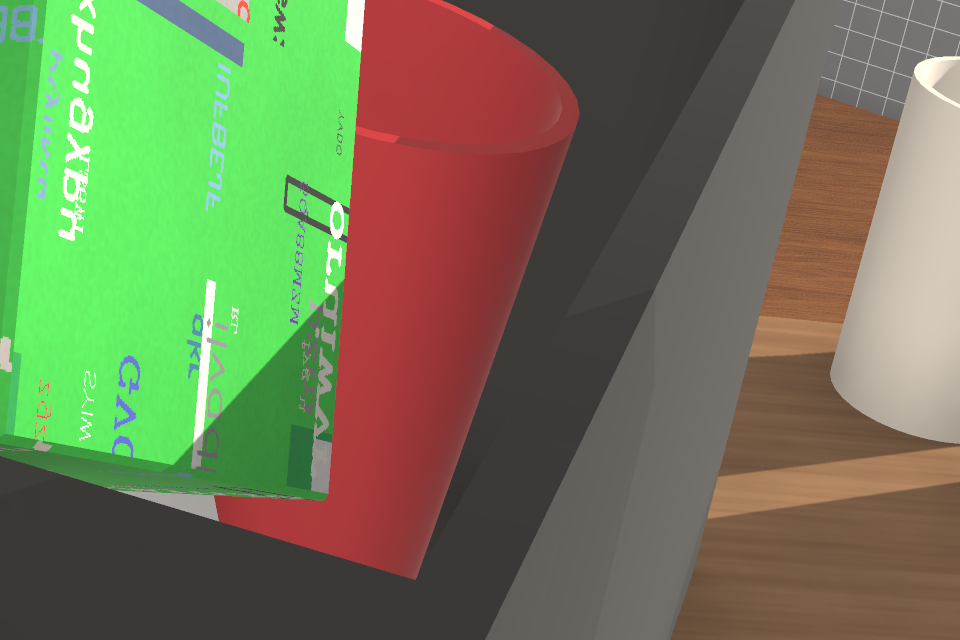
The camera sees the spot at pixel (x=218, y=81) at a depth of 210 millimeters.
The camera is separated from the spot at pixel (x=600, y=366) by 199 millimeters.
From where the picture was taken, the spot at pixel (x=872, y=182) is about 2824 millimeters away.
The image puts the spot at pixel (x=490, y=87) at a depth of 360 millimeters.
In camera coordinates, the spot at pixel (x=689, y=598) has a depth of 571 millimeters.
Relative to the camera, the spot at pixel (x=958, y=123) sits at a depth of 641 millimeters.
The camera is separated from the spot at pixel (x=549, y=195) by 333 millimeters.
